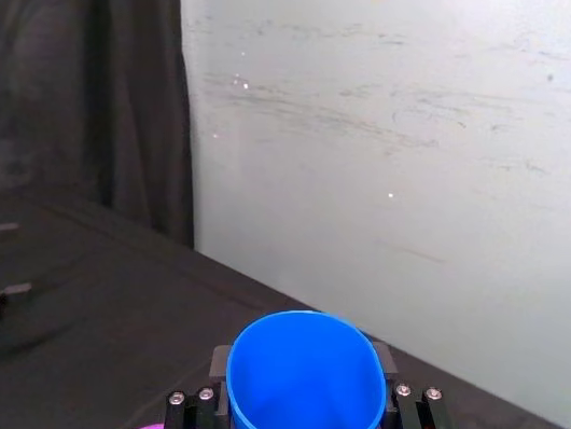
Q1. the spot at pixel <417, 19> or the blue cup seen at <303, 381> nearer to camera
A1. the blue cup seen at <303, 381>

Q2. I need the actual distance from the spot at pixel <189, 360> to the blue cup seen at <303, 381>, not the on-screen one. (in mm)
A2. 252 mm

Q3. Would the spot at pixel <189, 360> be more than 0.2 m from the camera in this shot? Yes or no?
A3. yes

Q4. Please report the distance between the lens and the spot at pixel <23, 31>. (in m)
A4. 0.709 m

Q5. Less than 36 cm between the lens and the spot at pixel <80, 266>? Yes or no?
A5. no

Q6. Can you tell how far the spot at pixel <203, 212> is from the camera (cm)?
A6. 100.9 cm

